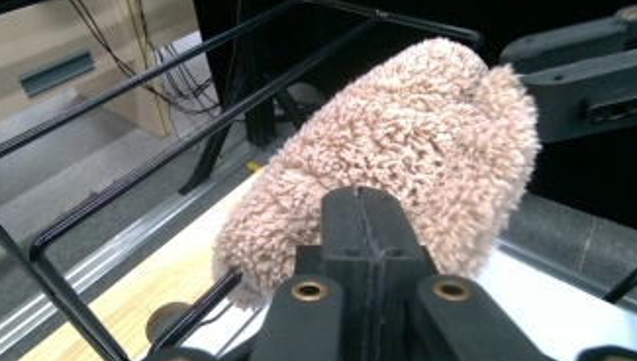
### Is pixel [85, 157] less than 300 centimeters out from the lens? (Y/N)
Y

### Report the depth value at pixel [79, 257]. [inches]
around 47.7 inches

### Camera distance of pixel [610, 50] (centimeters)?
around 14.9 centimeters

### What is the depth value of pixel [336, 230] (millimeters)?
around 87 millimeters

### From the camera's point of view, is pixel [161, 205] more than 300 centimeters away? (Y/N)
N

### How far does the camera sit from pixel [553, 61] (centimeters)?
around 15.1 centimeters

